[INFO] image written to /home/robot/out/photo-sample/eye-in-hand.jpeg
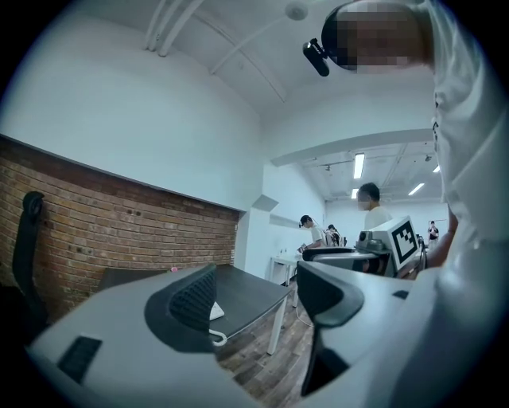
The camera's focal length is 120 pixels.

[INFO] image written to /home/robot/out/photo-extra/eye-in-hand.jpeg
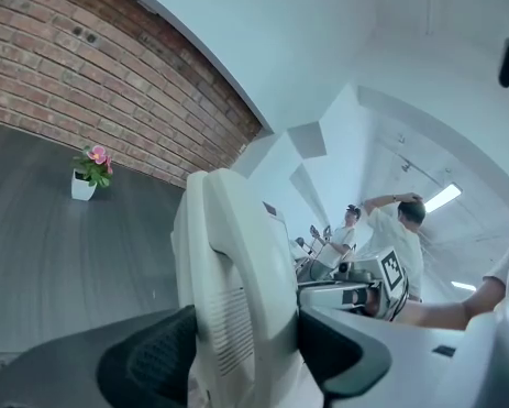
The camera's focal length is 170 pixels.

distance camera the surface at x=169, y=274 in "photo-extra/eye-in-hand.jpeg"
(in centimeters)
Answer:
I'd say 38.4 centimetres.
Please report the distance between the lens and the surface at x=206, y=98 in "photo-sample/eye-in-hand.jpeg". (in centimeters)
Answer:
Approximately 104.9 centimetres.
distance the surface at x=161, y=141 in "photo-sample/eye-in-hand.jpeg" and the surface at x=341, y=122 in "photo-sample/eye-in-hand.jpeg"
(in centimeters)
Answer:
It's about 177.0 centimetres.
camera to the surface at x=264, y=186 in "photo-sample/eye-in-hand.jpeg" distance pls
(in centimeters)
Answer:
Depth: 140.6 centimetres.
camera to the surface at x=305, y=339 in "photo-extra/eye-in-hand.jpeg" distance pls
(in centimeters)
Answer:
Depth: 6.9 centimetres.
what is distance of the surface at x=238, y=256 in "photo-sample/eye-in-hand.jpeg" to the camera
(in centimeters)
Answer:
That's 138.0 centimetres.
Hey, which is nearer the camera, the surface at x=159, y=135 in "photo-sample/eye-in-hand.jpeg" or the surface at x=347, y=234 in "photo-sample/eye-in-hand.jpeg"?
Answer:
The surface at x=159, y=135 in "photo-sample/eye-in-hand.jpeg" is nearer the lens.
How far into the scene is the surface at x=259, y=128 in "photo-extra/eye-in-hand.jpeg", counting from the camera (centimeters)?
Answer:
Close to 116.6 centimetres.
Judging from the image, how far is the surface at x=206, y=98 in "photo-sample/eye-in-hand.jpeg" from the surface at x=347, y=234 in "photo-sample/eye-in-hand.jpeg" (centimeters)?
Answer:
Somewhere around 622.5 centimetres.
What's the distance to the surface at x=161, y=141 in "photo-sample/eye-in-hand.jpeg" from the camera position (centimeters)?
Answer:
That's 75.6 centimetres.
